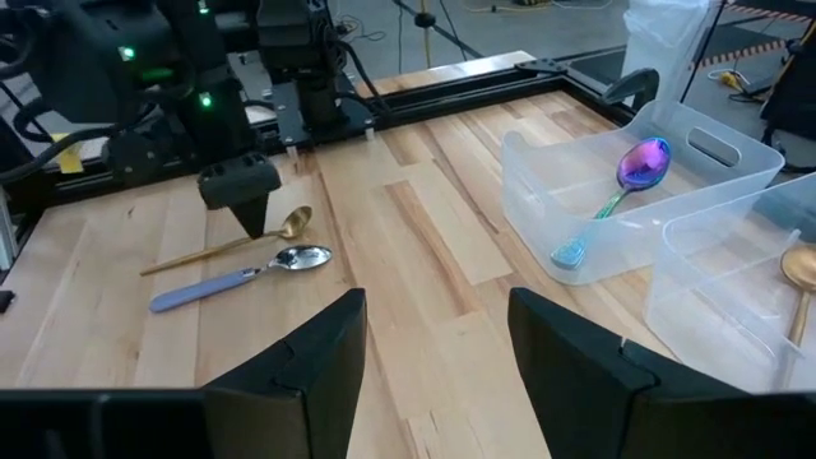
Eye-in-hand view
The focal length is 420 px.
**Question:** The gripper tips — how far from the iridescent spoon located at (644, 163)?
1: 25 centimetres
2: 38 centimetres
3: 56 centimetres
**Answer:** 2

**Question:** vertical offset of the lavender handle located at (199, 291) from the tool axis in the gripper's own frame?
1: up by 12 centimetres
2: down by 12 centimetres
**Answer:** 2

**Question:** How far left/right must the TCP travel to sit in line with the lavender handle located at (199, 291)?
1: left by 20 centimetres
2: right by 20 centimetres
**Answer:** 1

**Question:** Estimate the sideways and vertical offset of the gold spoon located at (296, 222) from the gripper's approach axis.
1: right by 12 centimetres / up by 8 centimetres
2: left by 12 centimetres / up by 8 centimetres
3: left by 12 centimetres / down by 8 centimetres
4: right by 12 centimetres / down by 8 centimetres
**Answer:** 3

